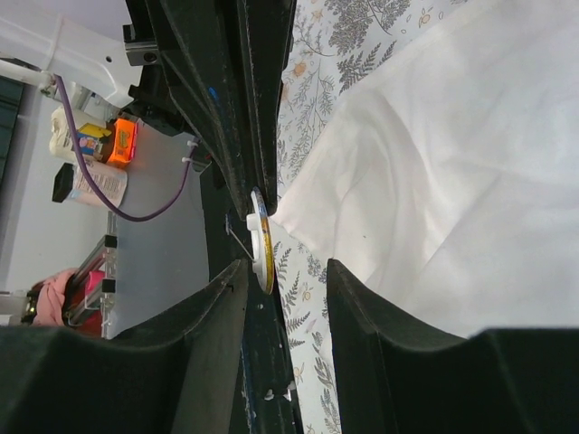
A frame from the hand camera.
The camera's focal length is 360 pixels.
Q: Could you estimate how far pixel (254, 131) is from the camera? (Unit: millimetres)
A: 131 millimetres
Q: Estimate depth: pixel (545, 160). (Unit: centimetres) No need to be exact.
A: 22 centimetres
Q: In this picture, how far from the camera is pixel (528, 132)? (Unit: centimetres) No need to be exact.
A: 23 centimetres
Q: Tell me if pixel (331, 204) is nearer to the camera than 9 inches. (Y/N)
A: N
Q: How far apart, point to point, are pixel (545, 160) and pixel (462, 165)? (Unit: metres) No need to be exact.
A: 0.05 metres
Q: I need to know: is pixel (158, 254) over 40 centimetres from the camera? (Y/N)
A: Y
